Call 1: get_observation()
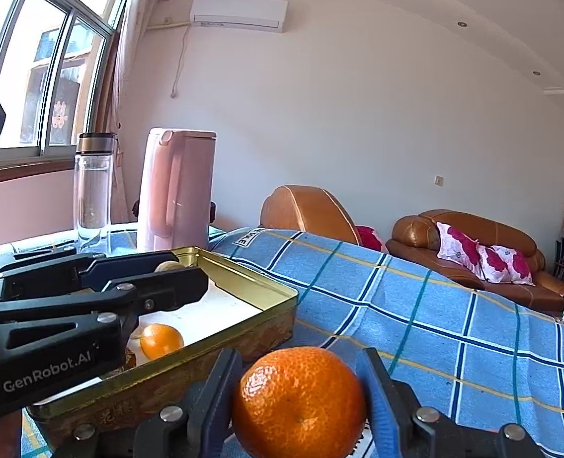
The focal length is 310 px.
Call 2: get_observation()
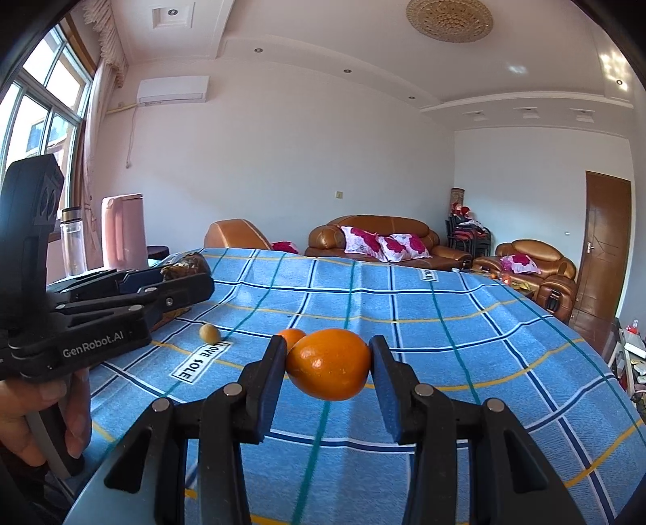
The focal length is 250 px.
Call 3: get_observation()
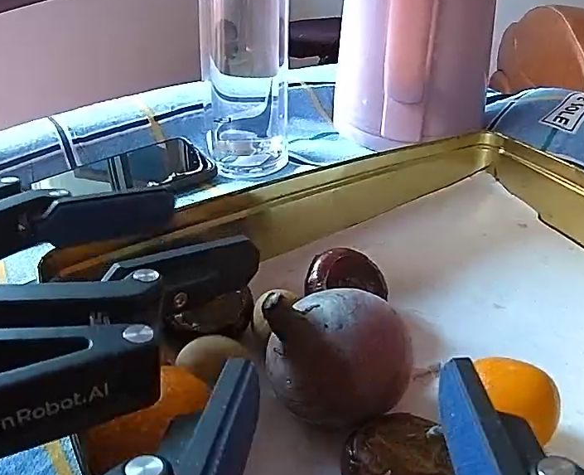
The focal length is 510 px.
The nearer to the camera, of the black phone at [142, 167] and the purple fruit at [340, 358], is the purple fruit.
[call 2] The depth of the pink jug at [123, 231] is seventeen inches.
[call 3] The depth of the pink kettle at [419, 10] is twelve inches.
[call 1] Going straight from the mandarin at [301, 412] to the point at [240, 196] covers one hundred one inches.
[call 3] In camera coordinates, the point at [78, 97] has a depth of fifty-seven inches.
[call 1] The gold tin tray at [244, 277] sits fifteen inches from the camera.
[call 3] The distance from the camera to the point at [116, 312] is five inches.
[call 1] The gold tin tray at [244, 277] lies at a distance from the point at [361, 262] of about eight inches.
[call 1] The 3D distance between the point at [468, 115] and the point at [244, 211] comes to ninety-seven inches.
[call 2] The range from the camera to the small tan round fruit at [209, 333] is twelve inches.
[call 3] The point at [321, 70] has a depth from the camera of twenty-one inches.
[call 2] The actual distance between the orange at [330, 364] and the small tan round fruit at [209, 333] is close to ten inches.
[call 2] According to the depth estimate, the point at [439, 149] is one hundred forty-four inches from the camera.
